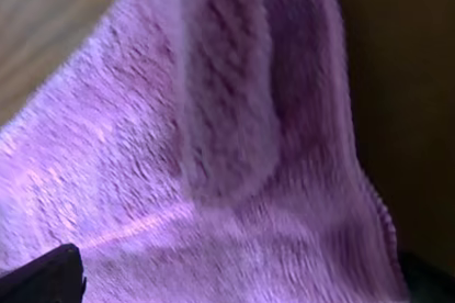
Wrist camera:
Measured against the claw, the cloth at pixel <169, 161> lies left.
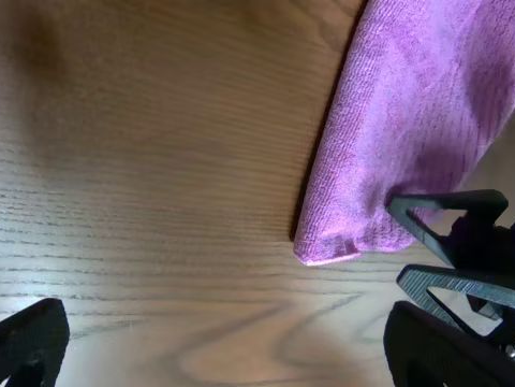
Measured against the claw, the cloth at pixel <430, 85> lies right.
